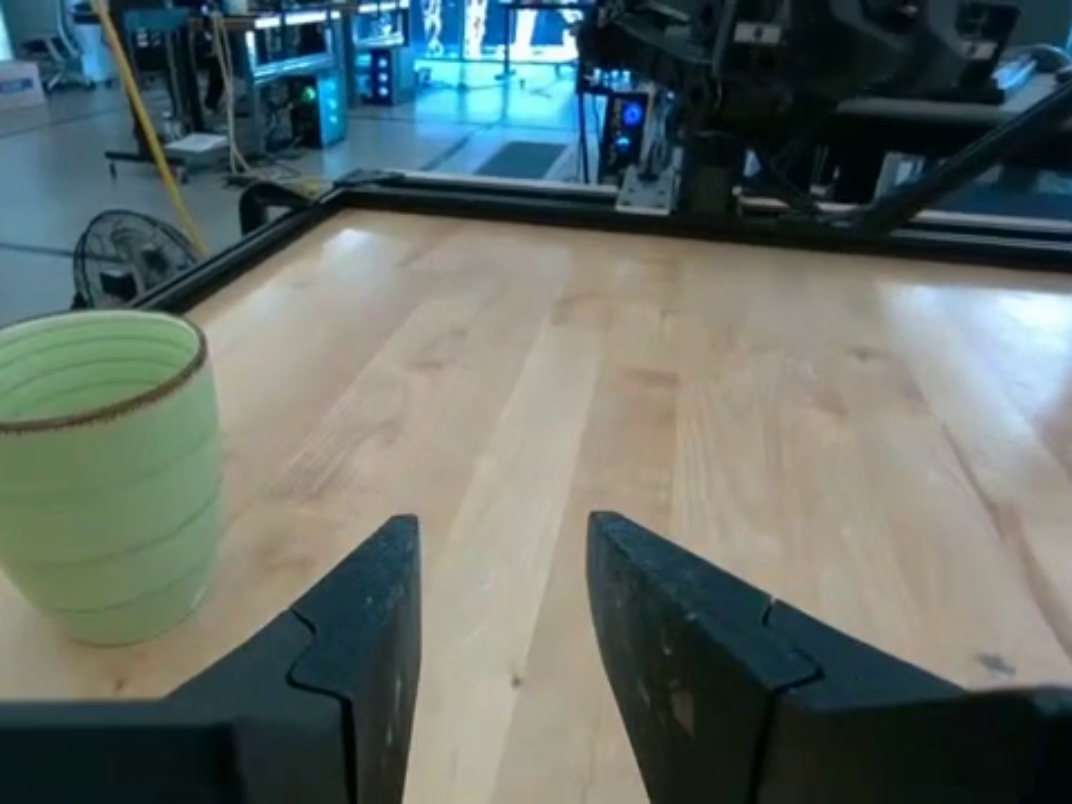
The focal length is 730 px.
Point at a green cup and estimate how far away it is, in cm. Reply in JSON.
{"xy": [92, 450], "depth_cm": 21.2}
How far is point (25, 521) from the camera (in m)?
0.22
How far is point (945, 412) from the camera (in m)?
0.41
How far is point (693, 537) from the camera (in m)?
0.32
